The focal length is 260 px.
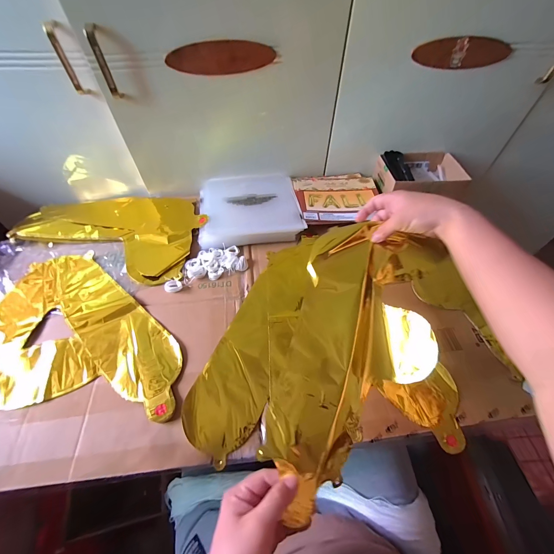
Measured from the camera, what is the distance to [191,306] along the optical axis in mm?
490

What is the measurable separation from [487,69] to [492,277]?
1.910ft

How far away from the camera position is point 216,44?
0.474 meters

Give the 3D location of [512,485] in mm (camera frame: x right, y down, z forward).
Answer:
(453, 400, 509)

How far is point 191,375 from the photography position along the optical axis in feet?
1.368

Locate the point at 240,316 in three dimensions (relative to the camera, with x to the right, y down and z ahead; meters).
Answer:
(-0.065, 0.071, 0.476)

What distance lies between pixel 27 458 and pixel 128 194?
1.890 feet

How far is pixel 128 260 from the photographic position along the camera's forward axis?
54.1cm

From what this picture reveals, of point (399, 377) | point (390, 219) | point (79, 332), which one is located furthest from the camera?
point (79, 332)

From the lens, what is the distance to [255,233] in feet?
1.864

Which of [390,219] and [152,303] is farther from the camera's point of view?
[152,303]

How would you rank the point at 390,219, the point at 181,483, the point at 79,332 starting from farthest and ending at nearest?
the point at 181,483
the point at 79,332
the point at 390,219

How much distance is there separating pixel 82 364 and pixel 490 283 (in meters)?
0.584

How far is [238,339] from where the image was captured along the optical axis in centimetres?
44.7

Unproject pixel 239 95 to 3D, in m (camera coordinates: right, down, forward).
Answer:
(-0.092, -0.442, 0.644)

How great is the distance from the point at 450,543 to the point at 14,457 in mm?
779

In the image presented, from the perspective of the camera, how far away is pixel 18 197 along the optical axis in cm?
81.9

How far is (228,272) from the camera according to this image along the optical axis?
1.744 ft

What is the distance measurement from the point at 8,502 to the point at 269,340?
0.869 m

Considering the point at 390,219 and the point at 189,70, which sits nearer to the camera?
the point at 390,219

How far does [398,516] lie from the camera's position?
39.8 centimetres

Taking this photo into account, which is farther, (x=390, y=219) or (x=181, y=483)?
(x=181, y=483)

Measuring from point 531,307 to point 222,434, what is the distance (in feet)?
1.301
